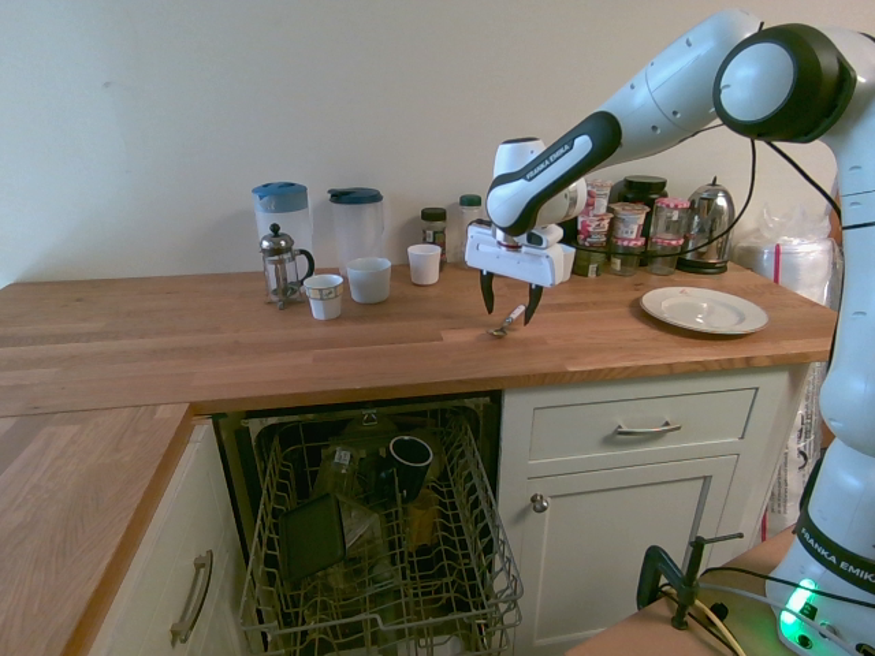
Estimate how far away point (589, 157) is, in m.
0.72
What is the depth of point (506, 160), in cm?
92.3
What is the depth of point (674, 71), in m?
0.64
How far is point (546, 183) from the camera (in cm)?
78.1
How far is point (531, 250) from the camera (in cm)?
98.3
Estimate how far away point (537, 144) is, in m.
0.91
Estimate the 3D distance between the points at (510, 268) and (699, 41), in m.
0.50
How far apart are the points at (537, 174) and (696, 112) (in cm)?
21.4
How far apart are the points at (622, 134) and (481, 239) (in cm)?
39.0
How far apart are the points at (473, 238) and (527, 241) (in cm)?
12.7
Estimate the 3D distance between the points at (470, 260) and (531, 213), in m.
0.28
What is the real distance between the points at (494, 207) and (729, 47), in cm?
36.2
